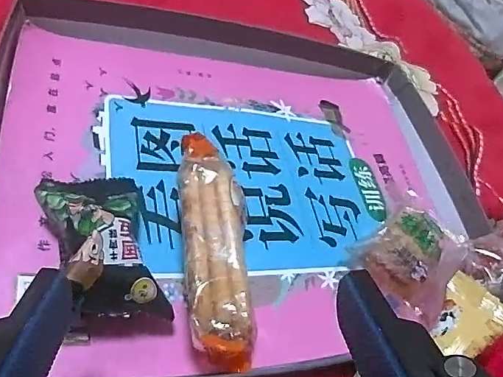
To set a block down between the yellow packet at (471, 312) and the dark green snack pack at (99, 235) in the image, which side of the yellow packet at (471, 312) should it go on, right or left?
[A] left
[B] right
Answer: [A] left
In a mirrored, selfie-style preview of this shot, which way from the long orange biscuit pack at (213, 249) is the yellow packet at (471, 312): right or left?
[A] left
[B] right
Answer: [A] left
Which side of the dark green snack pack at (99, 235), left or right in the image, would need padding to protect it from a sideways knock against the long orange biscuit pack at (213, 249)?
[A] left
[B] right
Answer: [B] right
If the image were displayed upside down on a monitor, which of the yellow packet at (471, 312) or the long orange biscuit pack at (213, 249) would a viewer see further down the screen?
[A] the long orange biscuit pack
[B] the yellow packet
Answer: [A] the long orange biscuit pack
